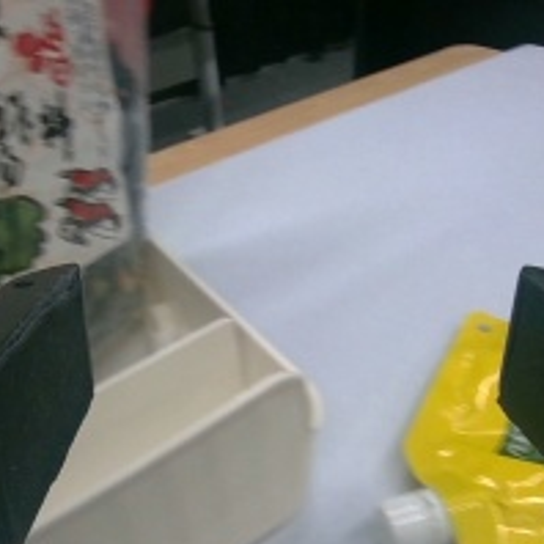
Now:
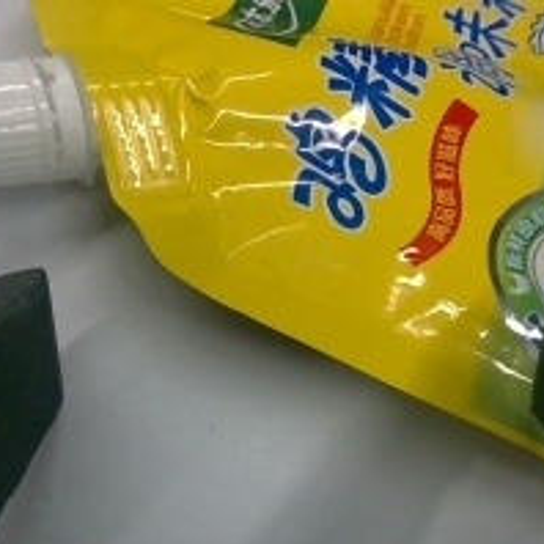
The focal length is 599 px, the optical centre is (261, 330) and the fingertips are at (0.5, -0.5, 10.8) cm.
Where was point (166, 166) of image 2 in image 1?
[490, 543]
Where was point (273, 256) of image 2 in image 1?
out of view
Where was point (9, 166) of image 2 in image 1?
out of view
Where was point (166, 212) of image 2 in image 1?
out of view
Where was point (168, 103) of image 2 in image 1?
[486, 508]
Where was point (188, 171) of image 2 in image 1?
out of view
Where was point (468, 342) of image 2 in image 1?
out of view
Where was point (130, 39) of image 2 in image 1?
[457, 468]
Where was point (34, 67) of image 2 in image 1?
[422, 498]
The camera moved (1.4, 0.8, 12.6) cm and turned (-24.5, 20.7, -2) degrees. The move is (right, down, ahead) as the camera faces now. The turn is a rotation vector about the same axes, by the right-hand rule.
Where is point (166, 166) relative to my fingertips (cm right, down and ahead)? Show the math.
Same point in image 1: (490, 543)
Lens distortion: small
With the camera's turn undone = (490, 543) rotated by (24.5, -20.7, 2) degrees = (252, 274)
Shift in y = 274 - 166 = 108 px
Pixels from centre = 274 - 330 = -56 px
Depth = (focal length * move down - pixels from centre * move ahead) / shift = (599 * 0.8 - (-56) * 12.6) / 108 = (479.2 - (-705.6)) / 108 = 1184.8 / 108 = 11.0 cm
Right of the camera = (x - centre x) * depth / focal length = (166 - 261) * 11.0 / 599 = -1.7 cm
Down from the camera = (y - centre y) * depth / focal length = (166 - 330) * 11.0 / 599 = -3.0 cm
Offset = (right, down, depth) - fingertips = (-1.7, -3.0, 11.0) - (0.5, -0.5, 10.8) = (-2.2, -2.5, 0.2) cm
Between the fingers? no
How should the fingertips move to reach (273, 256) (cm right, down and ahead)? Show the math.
Same point in image 1: out of view, so can't triangulate
Depth ~ 10.5 cm
Right of the camera = (x - centre x) * depth / focal length = (273 - 261) * 10.5 / 599 = 0.2 cm
Down from the camera = (y - centre y) * depth / focal length = (256 - 330) * 10.5 / 599 = -1.3 cm
Offset = (right, down, depth) - fingertips = (0.2, -1.3, 10.5) - (0.5, -0.5, 10.8) = (-0.3, -0.8, -0.3) cm
Between the fingers? yes
